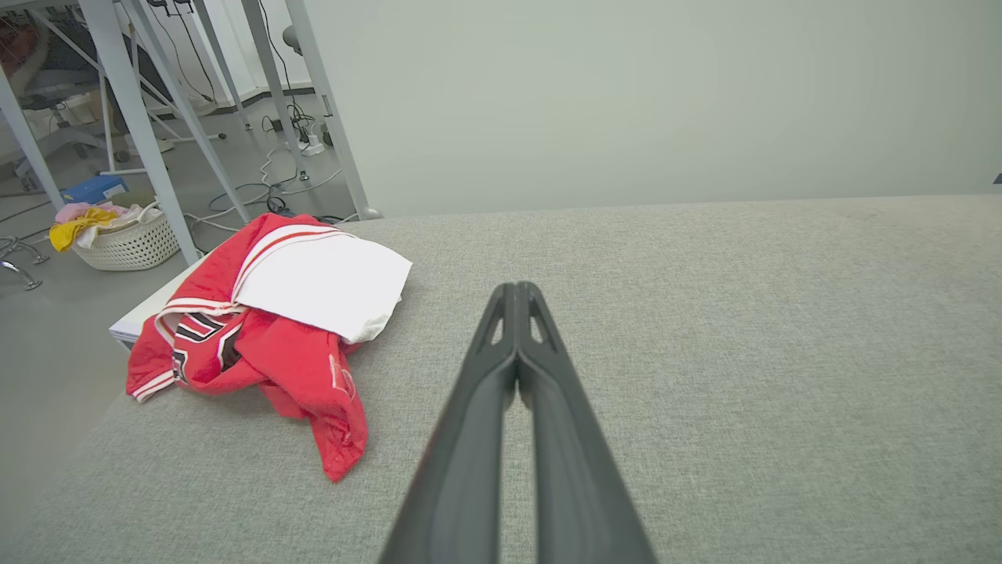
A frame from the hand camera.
Do you think the white sleeve cloth located at (x=329, y=280) is narrow enough for the gripper fingers if they open to 7.3 centimetres? No
is the laundry basket located at (x=134, y=247) left or right of the white sleeve cloth located at (x=329, y=280) in this picture? Left
Would carrying the laundry basket located at (x=134, y=247) to the white sleeve cloth located at (x=329, y=280) move it farther from the camera or closer to the camera? Closer
Is the garment located at (x=217, y=347) a place that the laundry basket located at (x=134, y=247) reaches by moving closer to the camera or farther from the camera? Closer
Toward the garment located at (x=217, y=347), does the laundry basket located at (x=134, y=247) need to move up or down in the image? Down
